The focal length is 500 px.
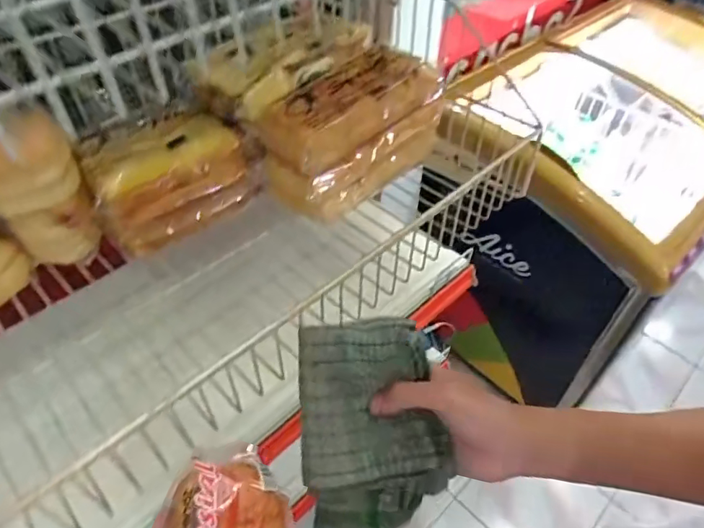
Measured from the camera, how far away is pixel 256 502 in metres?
0.282

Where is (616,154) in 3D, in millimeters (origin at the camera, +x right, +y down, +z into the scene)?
(814, -336, 1524)

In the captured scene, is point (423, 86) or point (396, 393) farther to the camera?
point (423, 86)

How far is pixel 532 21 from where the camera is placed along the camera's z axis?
1357 mm

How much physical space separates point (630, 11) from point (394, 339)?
5.111 ft

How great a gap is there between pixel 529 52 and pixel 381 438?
1222mm

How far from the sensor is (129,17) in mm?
552

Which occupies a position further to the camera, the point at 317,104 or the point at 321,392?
the point at 317,104

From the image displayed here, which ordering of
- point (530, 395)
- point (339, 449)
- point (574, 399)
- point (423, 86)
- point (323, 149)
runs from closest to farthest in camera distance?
point (339, 449), point (323, 149), point (423, 86), point (574, 399), point (530, 395)

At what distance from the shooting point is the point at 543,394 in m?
1.455

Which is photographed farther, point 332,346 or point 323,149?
point 323,149

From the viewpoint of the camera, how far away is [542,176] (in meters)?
0.929

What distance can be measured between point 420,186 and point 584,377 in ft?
2.401

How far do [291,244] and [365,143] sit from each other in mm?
150

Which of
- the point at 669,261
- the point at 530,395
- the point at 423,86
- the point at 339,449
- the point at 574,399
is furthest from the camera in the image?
the point at 530,395

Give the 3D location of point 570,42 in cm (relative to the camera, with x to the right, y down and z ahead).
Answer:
(62.3, -63.2, 141.4)

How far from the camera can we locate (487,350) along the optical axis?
4.599 feet

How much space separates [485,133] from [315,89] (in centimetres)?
57.9

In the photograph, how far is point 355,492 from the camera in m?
0.359

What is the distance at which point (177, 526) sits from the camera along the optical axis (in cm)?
26.5

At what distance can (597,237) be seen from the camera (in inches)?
37.69

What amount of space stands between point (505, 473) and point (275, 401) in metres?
0.340

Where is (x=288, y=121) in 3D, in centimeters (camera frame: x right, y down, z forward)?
(-7.3, -16.2, 56.4)
